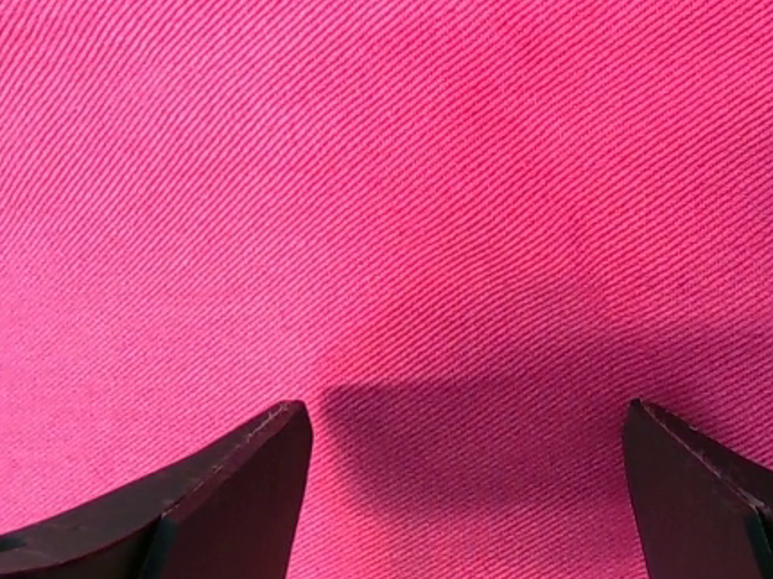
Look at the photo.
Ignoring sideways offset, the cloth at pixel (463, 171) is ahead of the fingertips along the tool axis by 32 millimeters.
